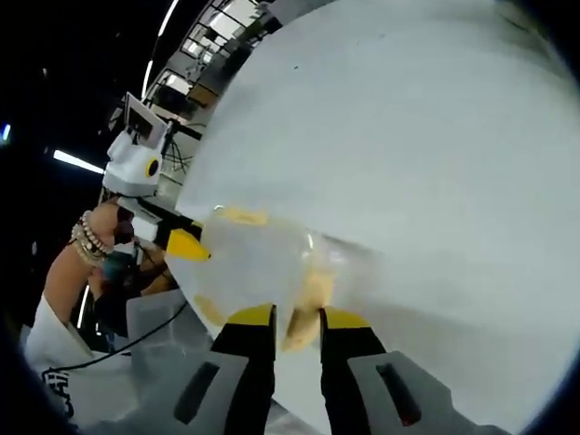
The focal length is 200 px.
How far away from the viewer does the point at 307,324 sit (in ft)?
0.384

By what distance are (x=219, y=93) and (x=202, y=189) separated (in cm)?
476.0

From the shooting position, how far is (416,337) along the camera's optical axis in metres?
0.114

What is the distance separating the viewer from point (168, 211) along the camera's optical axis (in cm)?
24.5

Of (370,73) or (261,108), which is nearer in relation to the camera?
(370,73)

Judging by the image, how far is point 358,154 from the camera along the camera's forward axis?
20.2 centimetres

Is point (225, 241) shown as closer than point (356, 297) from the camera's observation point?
No

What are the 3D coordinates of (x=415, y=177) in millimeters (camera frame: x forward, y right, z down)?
(153, 115, -38)

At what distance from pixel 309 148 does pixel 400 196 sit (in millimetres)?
143

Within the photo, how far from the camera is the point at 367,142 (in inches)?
7.80

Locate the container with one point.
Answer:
(255, 265)

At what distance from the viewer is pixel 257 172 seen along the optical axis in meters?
0.325

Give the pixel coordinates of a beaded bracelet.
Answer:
(82, 241)

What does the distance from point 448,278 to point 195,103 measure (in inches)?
217.45

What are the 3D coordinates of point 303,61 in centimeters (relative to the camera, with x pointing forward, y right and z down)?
(35.5, 2.9, -36.4)

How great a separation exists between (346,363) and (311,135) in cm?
26.7

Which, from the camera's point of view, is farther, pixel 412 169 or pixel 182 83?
pixel 182 83

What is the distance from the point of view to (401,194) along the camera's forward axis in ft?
0.524

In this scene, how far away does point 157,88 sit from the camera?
140.81 inches

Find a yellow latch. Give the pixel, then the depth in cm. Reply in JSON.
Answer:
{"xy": [306, 306], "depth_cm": 11.8}
